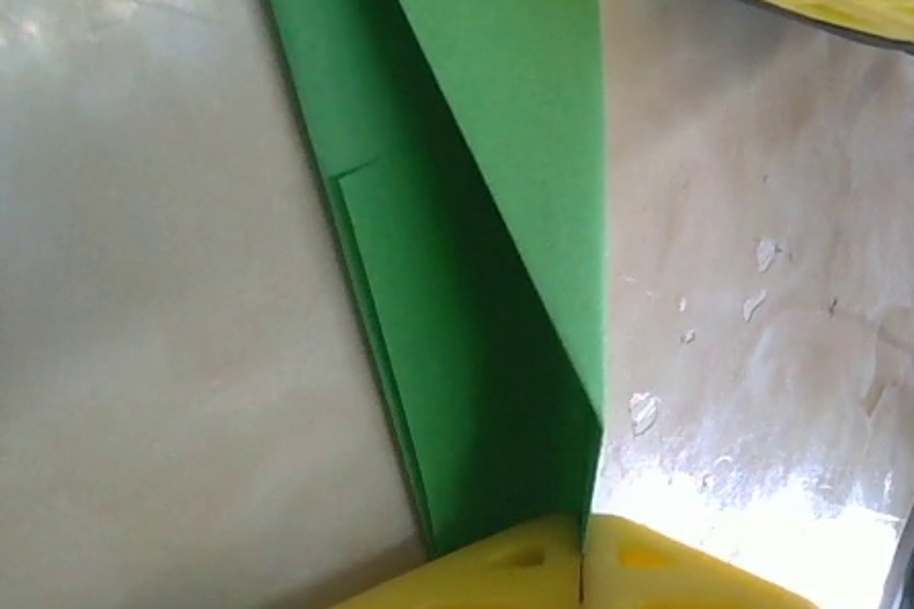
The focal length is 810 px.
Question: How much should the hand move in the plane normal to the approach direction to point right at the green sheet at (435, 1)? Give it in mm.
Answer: Left 14 mm, up 61 mm.

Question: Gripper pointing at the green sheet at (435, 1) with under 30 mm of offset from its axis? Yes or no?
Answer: No.

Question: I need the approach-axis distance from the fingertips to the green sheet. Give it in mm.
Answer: Roughly 7 mm.

